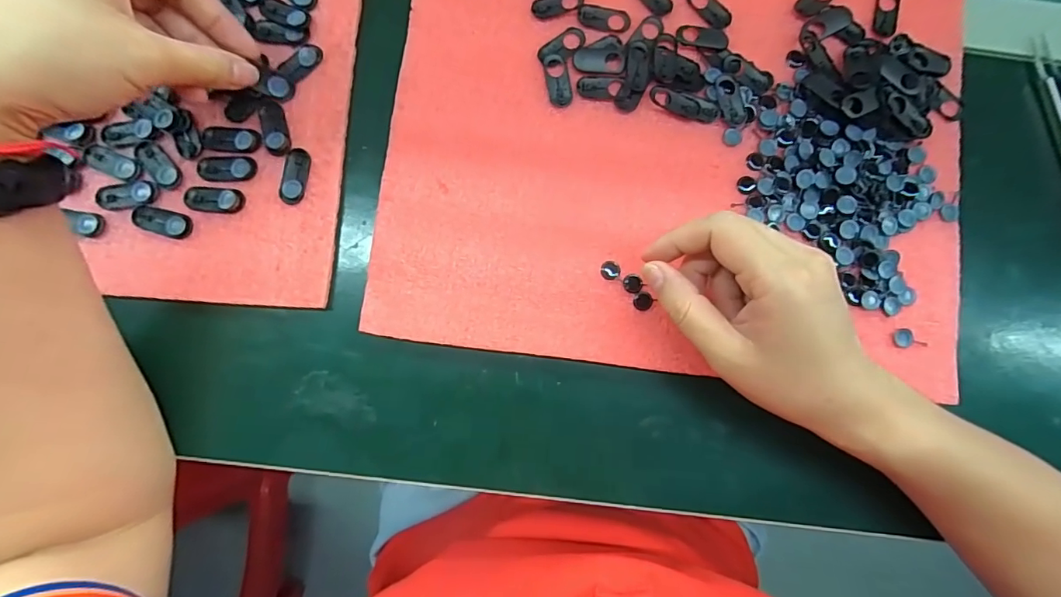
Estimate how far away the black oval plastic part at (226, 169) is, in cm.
28.0
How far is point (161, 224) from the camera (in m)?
0.274
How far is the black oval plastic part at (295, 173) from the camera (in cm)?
28.2
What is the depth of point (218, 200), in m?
0.277
